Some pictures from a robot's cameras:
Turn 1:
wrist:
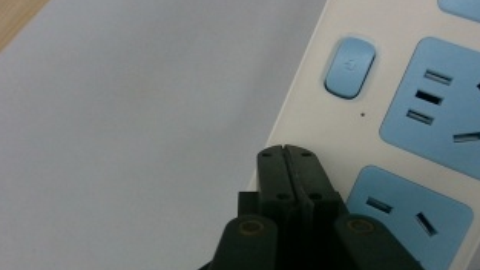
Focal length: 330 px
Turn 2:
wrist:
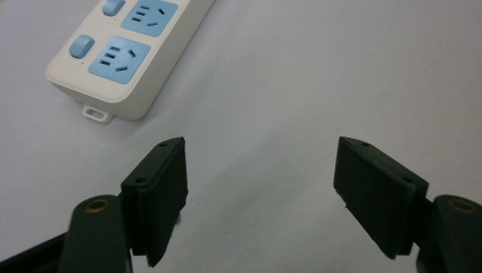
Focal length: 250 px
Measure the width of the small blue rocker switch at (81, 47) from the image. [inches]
Approximately 0.5 inches.
